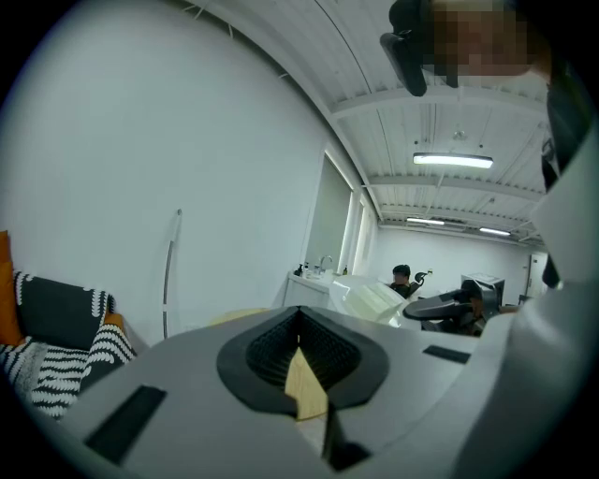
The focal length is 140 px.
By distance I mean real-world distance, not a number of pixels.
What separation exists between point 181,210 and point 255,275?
706 millimetres

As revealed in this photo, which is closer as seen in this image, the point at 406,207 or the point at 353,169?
the point at 353,169

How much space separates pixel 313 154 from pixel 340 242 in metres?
1.681

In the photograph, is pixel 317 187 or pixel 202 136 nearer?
pixel 202 136

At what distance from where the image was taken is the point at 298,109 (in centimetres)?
118.8

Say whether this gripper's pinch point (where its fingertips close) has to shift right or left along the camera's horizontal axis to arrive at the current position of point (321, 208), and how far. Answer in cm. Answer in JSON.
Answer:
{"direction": "right", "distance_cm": 30.5}

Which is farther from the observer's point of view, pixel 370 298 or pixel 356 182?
pixel 356 182

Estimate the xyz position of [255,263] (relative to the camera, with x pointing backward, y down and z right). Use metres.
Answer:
(-1.076, 0.193, -0.338)

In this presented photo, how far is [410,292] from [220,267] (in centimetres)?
217.9

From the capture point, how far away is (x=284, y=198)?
4.008 feet

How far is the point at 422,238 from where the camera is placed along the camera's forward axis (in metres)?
3.829

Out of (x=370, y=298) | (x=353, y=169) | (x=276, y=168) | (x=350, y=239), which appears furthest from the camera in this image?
(x=350, y=239)

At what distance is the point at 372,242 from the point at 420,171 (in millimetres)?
2634

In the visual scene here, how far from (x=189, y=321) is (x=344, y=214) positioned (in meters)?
2.720

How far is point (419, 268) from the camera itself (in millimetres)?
3751

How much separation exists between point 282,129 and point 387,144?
174.7 cm

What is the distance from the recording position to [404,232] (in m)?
4.182

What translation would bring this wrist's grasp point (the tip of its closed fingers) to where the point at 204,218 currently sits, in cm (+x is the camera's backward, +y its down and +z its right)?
(-63.7, -17.5, -56.9)

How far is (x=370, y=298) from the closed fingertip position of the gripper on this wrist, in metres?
0.128

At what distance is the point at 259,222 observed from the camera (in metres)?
1.061

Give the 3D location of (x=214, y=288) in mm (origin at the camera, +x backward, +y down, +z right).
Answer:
(-834, 333, -560)

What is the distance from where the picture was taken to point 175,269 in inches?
25.12

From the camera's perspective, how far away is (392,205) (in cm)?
373.7

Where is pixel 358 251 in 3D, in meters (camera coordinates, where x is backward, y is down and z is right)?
(-3.485, 0.321, 1.550)

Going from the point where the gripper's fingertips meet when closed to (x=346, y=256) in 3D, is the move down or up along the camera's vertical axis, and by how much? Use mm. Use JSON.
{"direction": "down", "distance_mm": 313}

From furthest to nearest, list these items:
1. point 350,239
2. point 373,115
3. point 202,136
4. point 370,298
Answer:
point 350,239
point 373,115
point 202,136
point 370,298

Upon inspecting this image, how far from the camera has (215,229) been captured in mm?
810
